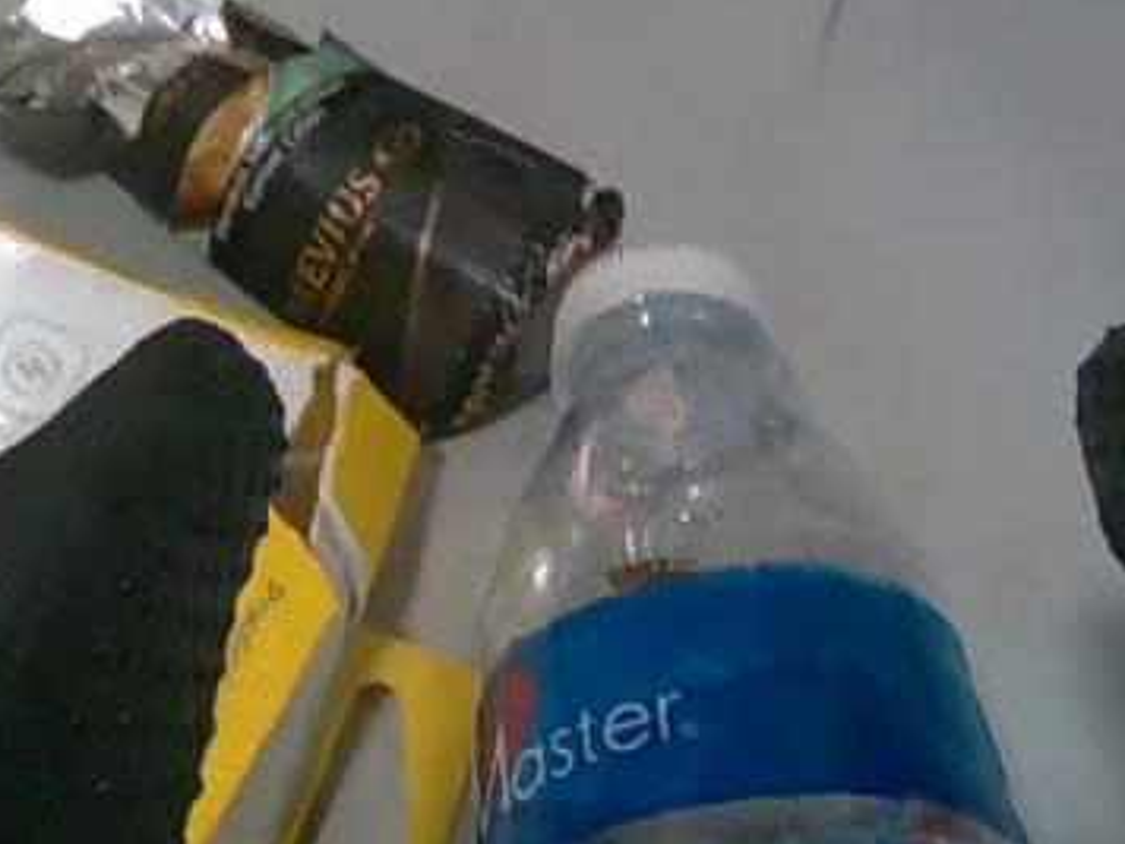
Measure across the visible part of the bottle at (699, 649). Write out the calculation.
Real size ≈ 4.9 cm
Edges: (485, 649), (962, 649)
Apparent size = 962 - 485 = 477 px
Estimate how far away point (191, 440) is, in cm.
8.3
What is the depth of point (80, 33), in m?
0.219
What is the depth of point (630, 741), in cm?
11.5
